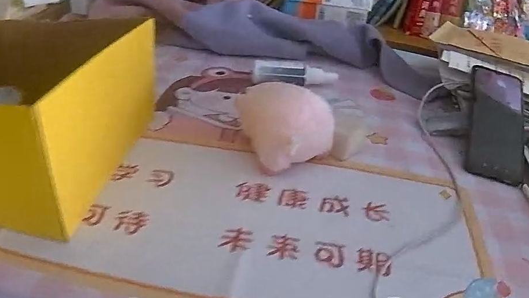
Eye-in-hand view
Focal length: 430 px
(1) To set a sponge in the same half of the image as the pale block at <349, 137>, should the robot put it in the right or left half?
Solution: Right.
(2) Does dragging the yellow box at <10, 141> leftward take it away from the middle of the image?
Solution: Yes.
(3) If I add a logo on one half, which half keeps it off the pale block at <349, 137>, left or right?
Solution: Left.
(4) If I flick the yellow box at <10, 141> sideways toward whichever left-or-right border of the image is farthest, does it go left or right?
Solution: Right.
